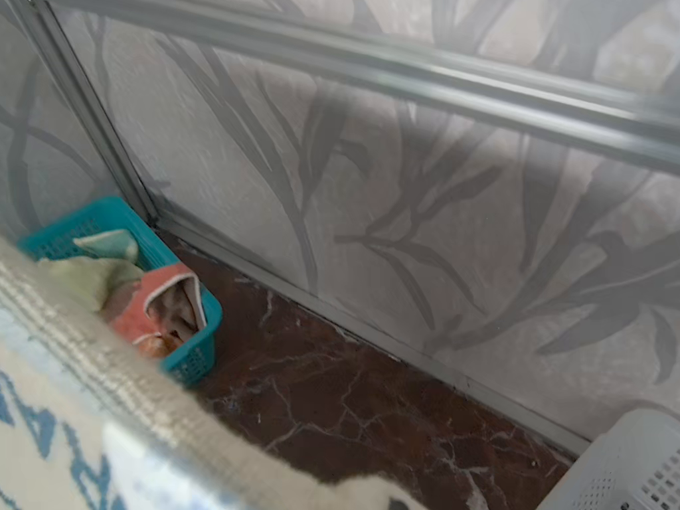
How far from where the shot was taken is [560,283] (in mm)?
414

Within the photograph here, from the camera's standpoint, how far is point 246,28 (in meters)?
0.415

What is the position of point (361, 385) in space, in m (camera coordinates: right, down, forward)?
(0.030, 0.163, 0.592)

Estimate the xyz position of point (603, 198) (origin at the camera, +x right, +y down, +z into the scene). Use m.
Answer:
(0.206, -0.041, 0.336)

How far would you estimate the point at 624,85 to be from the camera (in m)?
0.280

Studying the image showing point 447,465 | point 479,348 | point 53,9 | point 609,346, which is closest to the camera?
point 609,346

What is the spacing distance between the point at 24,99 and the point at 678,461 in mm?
926

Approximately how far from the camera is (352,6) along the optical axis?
1.213ft

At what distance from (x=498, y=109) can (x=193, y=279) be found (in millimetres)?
416

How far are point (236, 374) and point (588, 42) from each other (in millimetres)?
543

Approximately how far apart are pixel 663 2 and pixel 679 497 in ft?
1.421

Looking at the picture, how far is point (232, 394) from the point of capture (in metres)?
0.612

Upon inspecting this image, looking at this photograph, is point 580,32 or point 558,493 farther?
point 558,493

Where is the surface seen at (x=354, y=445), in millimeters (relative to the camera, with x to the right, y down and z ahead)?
(20, 218, 543)

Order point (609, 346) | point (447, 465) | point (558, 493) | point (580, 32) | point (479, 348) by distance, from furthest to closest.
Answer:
point (479, 348)
point (447, 465)
point (609, 346)
point (558, 493)
point (580, 32)

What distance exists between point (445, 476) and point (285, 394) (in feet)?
0.738

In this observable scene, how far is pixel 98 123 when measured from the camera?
0.765 m

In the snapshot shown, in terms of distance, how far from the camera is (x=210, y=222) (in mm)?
794

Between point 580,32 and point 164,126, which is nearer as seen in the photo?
point 580,32

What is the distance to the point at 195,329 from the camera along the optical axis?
63.2cm

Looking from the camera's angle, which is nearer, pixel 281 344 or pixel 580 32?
pixel 580 32

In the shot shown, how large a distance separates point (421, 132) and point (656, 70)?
186 millimetres

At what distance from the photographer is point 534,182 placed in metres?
0.365
